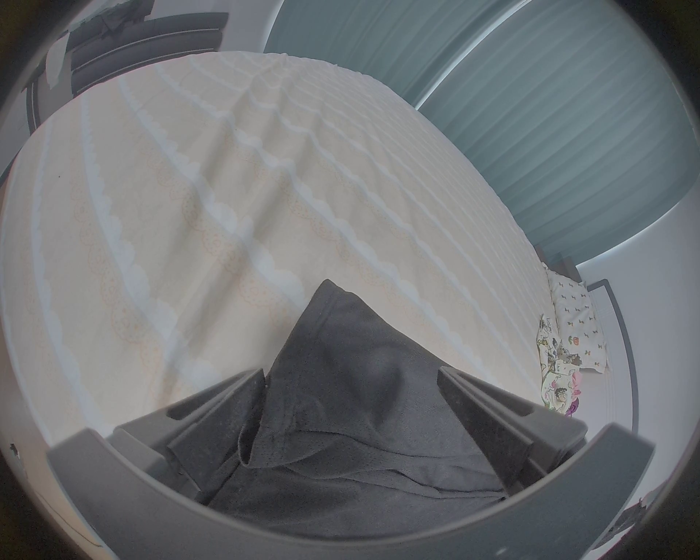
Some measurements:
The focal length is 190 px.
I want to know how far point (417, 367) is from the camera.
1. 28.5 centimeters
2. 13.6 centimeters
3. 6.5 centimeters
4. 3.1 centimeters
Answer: 2
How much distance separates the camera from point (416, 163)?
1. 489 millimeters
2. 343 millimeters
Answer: 2
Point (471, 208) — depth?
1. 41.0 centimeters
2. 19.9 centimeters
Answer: 1
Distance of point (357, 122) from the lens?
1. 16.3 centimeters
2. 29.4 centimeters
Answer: 2
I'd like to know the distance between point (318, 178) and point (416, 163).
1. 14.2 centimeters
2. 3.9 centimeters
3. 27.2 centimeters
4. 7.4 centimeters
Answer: 3
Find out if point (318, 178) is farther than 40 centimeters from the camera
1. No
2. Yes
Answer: 1
